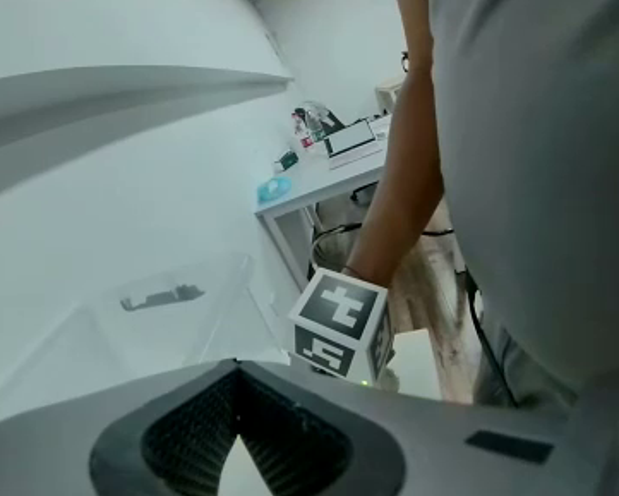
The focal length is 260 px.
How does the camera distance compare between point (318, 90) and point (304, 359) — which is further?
point (318, 90)

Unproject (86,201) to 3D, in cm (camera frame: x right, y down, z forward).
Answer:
(-51.4, -10.6, 45.3)

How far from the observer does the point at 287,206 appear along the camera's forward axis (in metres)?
1.269

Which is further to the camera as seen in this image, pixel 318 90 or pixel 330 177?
pixel 318 90

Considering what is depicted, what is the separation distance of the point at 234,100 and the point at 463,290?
1706mm

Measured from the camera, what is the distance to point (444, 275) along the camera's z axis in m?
1.413

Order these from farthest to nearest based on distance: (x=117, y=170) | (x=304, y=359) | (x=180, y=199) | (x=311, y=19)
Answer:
(x=311, y=19), (x=180, y=199), (x=117, y=170), (x=304, y=359)

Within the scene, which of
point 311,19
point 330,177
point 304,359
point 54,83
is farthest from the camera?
point 311,19

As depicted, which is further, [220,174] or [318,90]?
[318,90]

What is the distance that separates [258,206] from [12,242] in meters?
1.094

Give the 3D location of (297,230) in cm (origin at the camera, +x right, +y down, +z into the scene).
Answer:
(-7.7, -11.3, 173.3)

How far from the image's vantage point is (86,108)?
478 mm

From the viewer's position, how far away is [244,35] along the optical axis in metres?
1.723

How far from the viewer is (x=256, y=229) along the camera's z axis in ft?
4.114

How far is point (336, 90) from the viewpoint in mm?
3204

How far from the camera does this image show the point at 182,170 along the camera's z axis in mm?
830

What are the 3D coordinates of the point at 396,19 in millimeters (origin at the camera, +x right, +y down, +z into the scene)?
(1305, -2834, 2697)

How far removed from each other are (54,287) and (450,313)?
1.489 meters

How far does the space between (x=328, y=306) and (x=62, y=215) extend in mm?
575

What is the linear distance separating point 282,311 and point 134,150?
97.7 centimetres

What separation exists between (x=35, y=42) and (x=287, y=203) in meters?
1.123

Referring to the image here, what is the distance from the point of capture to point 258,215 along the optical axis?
4.252 ft

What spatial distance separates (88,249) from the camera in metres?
0.438
